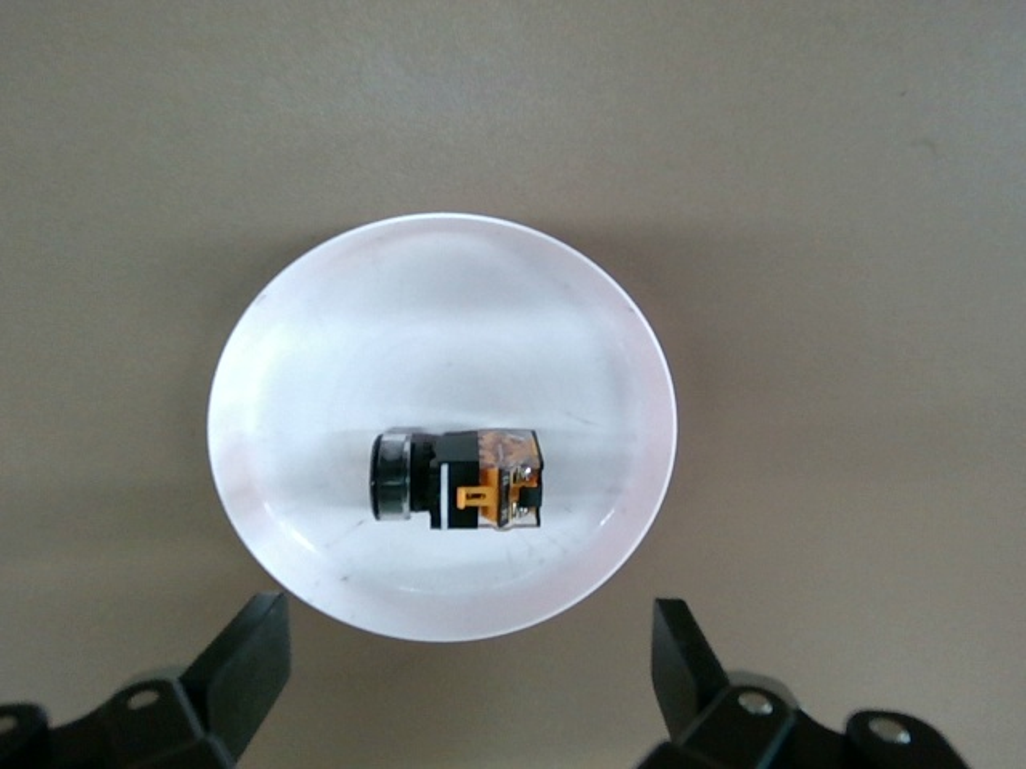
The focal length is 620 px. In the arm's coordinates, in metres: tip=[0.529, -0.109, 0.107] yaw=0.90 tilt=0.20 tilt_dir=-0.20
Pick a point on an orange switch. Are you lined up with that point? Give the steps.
Orange switch: at (460, 476)
Spot straight below the gripper: (467, 486)
Offset right in the image: about -0.002 m
Offset up in the image: about 0.004 m
Image right, in the arm's axes = (cos(yaw), sin(yaw)) = (cos(0.90), sin(0.90)) = (0.622, 0.783)
Image up, in the arm's axes = (-sin(yaw), cos(yaw)) = (-0.783, 0.622)
Move = offset right * image right + offset up * image up = -0.002 * (0.622, 0.783) + 0.004 * (-0.783, 0.622) = (-0.004, 0.001) m
New position = tip + move = (0.529, -0.109) + (-0.004, 0.001) = (0.525, -0.108) m
Distance to move = sqrt((-0.004)^2 + 0.001^2) = 0.004 m
Lined up (within 0.02 m)? 0.004 < 0.02, so yes
